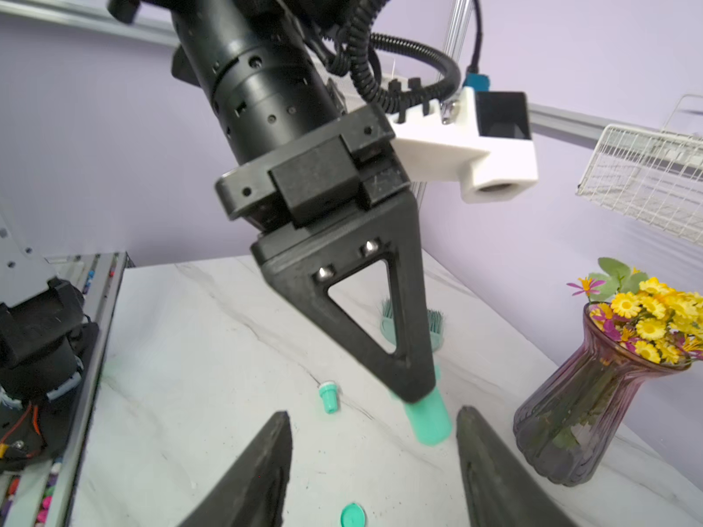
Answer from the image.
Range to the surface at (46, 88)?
approx. 50.1 centimetres
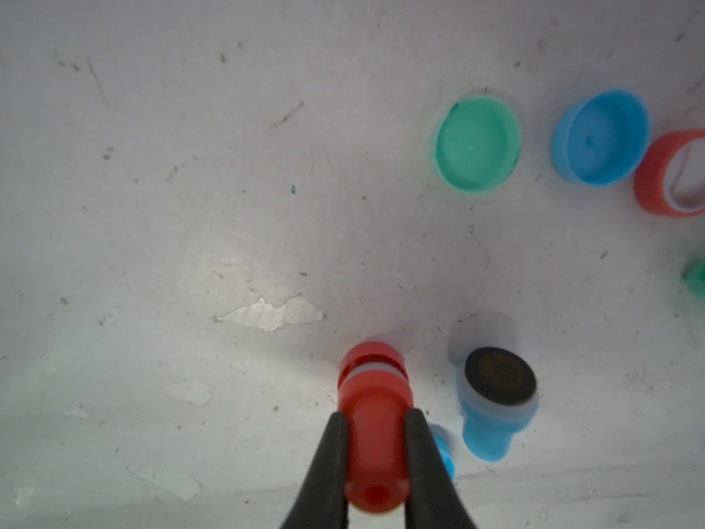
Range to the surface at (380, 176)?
approx. 9.7 centimetres
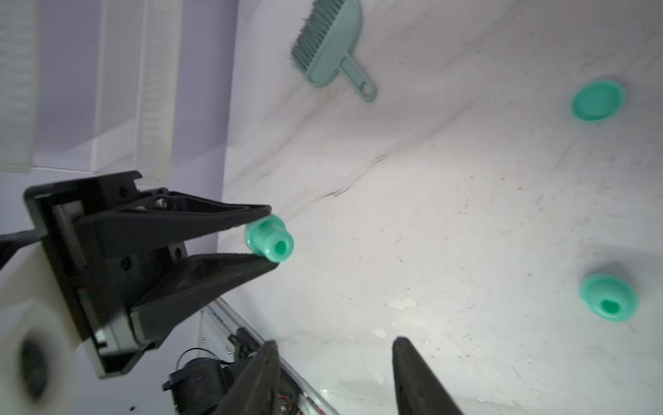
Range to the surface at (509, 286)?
approx. 21.4 centimetres
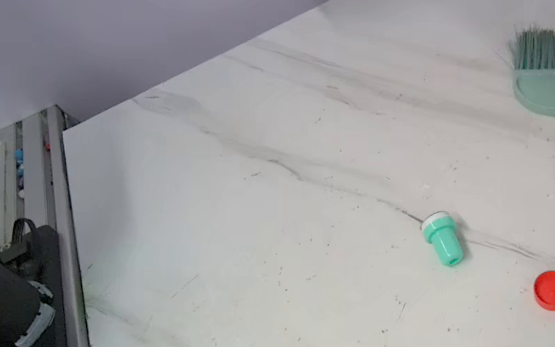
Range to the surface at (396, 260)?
approx. 35.5 centimetres
